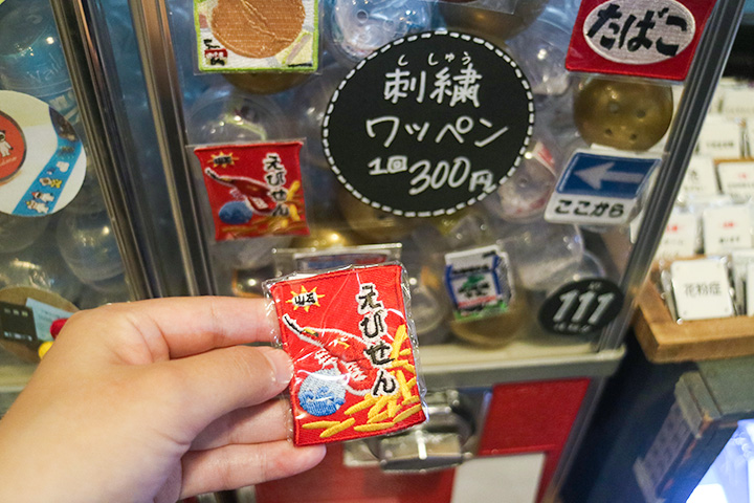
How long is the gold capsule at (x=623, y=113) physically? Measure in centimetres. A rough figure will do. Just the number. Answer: 6
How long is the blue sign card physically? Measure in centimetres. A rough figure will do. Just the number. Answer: 8
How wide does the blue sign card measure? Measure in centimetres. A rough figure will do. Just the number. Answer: 5
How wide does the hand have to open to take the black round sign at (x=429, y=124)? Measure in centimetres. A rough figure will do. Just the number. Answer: 12
